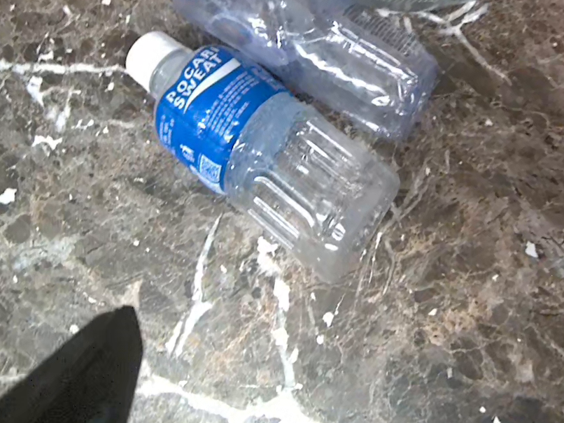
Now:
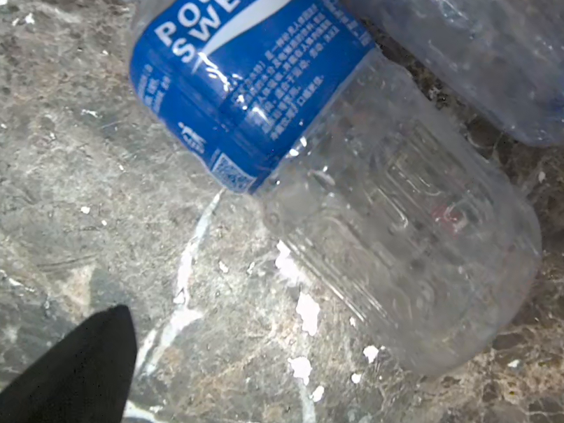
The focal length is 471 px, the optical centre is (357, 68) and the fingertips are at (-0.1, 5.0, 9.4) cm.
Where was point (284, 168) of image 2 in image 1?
[234, 156]
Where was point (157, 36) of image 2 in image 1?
[166, 99]
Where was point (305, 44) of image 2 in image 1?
[239, 88]
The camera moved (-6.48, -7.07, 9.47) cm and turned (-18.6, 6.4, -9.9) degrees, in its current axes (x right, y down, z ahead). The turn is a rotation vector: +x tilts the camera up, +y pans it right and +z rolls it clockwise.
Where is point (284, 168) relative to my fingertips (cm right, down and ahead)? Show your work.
In image 1: (234, 156)
Lens distortion: small
With the camera's turn undone = (234, 156) rotated by (18.6, -6.4, 9.9) degrees = (175, -25)
Parallax in y = -25 − 168 = -193 px
Pixels from centre = -25 − 68 = -93 px
Depth = (focal length × move down − pixels from centre × move ahead) / parallax = (471 × (-7.07) − (-93) × 9.47) / (-193) = (-3329.97 − (-880.71)) / (-193) = -2449.26 / (-193) = 12.7 cm
Right of the camera ≈ -2.0 cm
Down from the camera ≈ 2.5 cm
Offset = (right, down, depth) − fingertips = (-2.0, 2.5, 12.7) − (-0.1, 5.0, 9.4) = (-1.9, -2.5, 3.3) cm
Between the fingers? no
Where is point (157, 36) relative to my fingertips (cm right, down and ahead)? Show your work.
In image 1: (166, 99)
Lens distortion: small
With the camera's turn undone = (166, 99) rotated by (18.6, -6.4, 9.9) degrees = (102, -101)
Parallax in y = -101 − 36 = -137 px
Pixels from centre = -101 − 68 = -169 px
Depth = (focal length × move down − pixels from centre × move ahead) / parallax = (471 × (-7.07) − (-169) × 9.47) / (-137) = (-3329.97 − (-1600.43)) / (-137) = -1729.54 / (-137) = 12.6 cm
Right of the camera = (x − centre x) × depth / focal length = (157 − 357) × 12.6 / 471 = -5.4 cm
Down from the camera = (y − centre y) × depth / focal length = (36 − 68) × 12.6 / 471 = -0.9 cm
Offset = (right, down, depth) − fingertips = (-5.4, -0.9, 12.6) − (-0.1, 5.0, 9.4) = (-5.3, -5.9, 3.2) cm
Between the fingers? no
